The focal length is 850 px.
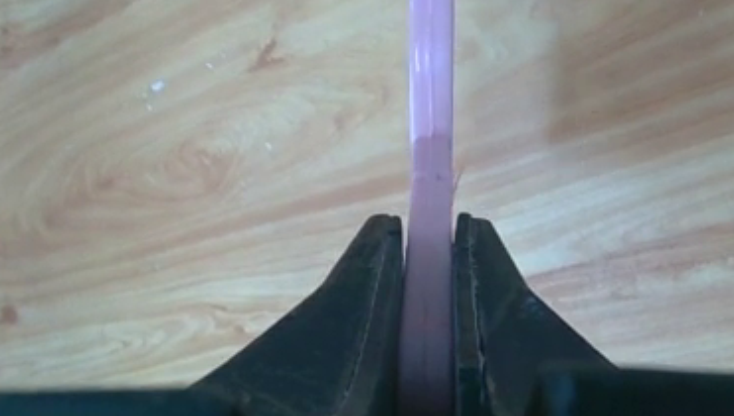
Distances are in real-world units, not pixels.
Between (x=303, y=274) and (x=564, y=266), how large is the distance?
0.136m

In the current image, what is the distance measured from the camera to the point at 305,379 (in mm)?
82

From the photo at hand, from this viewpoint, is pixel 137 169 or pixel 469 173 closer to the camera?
pixel 469 173

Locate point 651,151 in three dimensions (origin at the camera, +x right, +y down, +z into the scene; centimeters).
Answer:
(11.5, -2.3, 33.3)

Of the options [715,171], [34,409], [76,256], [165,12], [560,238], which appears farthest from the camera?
[76,256]

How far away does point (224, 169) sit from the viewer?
44.8 cm

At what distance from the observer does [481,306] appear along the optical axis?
0.103 m

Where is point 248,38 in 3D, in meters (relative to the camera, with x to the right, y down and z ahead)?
(-0.059, -0.085, 0.426)

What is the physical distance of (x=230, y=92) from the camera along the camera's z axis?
17.21 inches

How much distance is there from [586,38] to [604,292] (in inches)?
4.17

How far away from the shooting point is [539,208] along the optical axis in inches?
14.25

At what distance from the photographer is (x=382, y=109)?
393 millimetres

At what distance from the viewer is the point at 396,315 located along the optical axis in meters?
0.116

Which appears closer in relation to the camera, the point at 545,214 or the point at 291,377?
the point at 291,377

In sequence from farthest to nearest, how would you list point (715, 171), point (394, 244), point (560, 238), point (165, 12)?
1. point (165, 12)
2. point (560, 238)
3. point (715, 171)
4. point (394, 244)

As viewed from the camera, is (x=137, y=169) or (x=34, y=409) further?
(x=137, y=169)

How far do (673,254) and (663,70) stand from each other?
7.4 cm

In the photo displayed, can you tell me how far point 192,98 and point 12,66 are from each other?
0.464 ft

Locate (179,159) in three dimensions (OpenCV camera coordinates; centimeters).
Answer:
(-10.0, -2.7, 46.3)

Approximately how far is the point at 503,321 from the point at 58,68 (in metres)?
0.457

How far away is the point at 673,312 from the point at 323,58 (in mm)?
196

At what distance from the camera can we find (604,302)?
35.4 cm

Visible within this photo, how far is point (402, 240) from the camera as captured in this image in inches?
5.55
